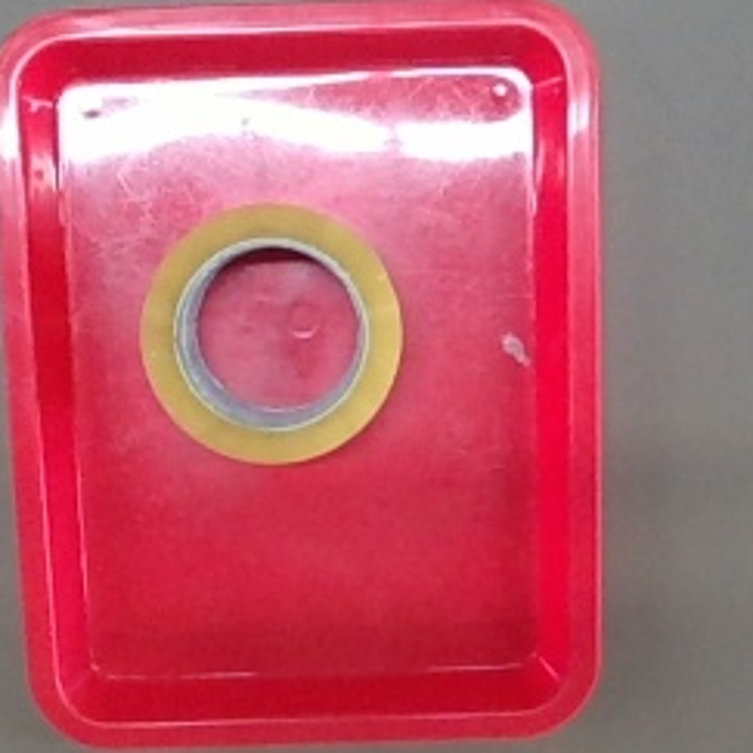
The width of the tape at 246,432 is 112 millimetres.
